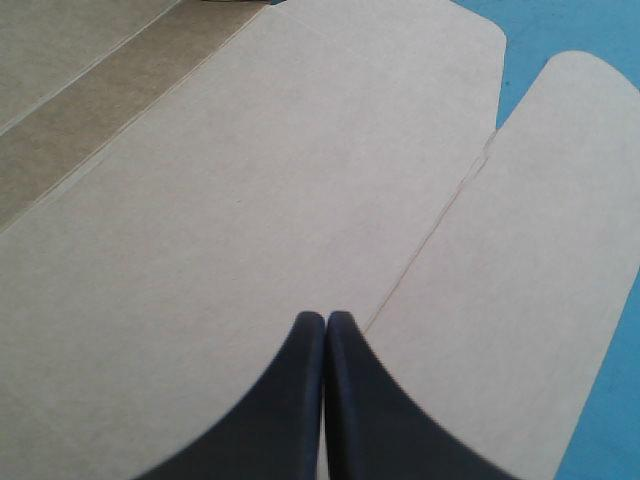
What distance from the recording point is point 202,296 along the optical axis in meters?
0.25

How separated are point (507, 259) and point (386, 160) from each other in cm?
9.3

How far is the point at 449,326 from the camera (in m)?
0.25

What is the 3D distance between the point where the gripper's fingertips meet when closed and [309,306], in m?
0.13

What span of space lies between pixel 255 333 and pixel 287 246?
0.163 ft

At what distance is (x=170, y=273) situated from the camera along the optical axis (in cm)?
26.2

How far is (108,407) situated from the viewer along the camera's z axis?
22.8cm

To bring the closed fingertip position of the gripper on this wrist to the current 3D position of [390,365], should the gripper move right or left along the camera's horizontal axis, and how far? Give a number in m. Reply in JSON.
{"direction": "right", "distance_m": 0.033}

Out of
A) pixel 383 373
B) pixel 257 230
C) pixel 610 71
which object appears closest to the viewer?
pixel 383 373

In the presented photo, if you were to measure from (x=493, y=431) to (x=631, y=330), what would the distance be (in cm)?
8.9

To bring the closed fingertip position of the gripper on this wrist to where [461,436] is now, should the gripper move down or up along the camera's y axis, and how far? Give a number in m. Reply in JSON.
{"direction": "down", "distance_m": 0.065}

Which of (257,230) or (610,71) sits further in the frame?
(610,71)

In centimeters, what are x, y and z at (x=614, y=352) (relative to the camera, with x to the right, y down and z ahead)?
(14.2, 6.5, 24.0)

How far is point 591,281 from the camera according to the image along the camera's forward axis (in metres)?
0.26

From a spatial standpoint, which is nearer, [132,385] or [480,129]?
[132,385]

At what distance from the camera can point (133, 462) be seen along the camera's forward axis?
0.21 m

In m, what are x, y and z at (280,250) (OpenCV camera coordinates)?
(-0.021, 0.018, 0.266)

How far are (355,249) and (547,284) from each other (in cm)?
10.1

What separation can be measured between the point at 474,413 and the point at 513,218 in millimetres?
113

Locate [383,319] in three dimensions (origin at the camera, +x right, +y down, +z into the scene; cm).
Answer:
(3.3, 5.2, 25.1)

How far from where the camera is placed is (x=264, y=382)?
86 millimetres

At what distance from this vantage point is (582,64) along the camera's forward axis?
353 millimetres

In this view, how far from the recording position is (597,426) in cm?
22.2

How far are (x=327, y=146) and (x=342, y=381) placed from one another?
9.40 inches

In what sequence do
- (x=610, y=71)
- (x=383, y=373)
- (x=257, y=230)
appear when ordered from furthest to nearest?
(x=610, y=71), (x=257, y=230), (x=383, y=373)

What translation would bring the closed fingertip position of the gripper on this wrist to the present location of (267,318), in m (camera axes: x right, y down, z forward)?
(-0.027, 0.018, 0.124)

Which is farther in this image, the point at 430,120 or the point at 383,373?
the point at 430,120
